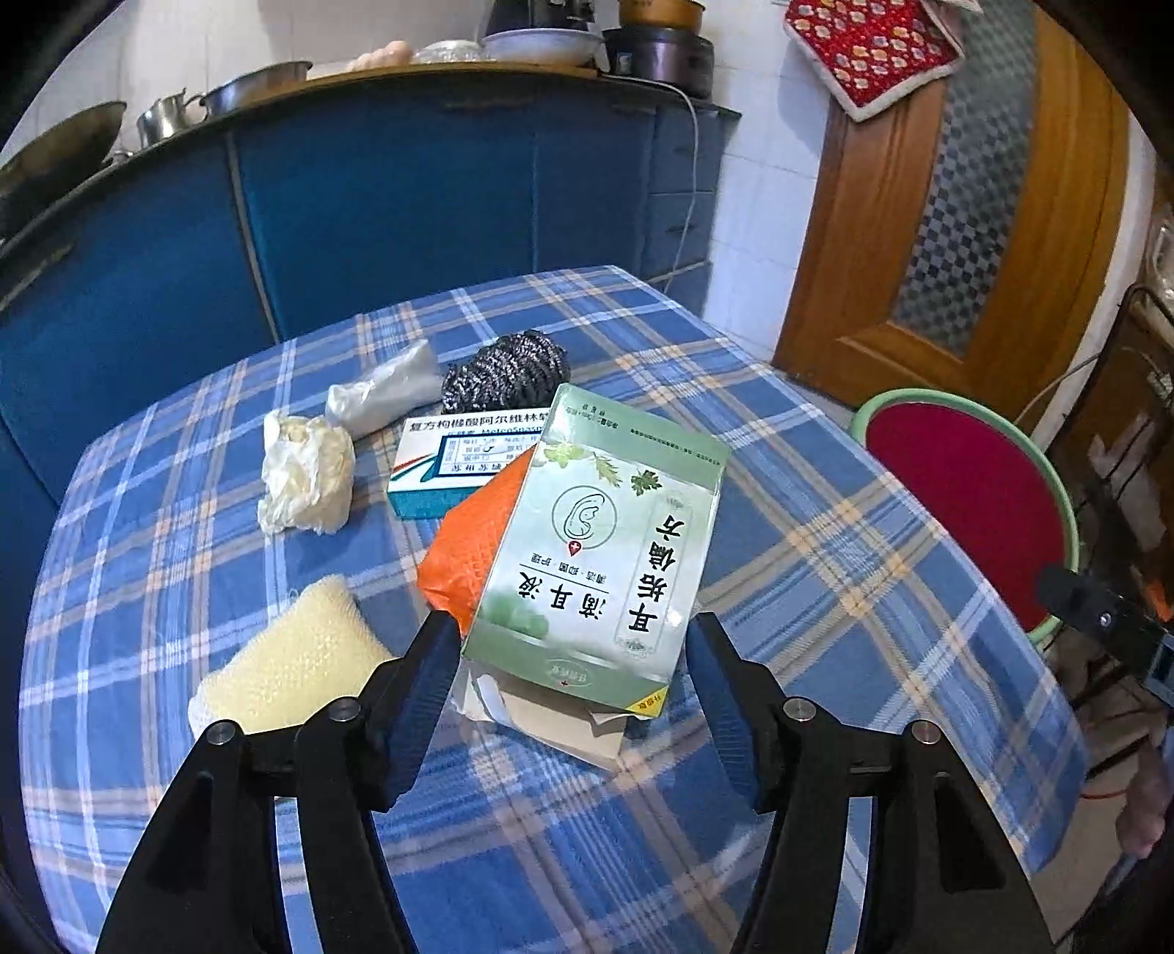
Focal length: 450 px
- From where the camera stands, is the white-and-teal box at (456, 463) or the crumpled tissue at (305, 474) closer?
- the crumpled tissue
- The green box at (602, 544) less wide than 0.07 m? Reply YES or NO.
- YES
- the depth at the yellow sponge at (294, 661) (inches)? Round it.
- 5 in
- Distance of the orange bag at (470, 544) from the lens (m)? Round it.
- 0.15 m
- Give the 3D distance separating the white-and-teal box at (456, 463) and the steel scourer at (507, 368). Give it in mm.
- 57 mm
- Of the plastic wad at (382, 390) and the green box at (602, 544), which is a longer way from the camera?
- the plastic wad
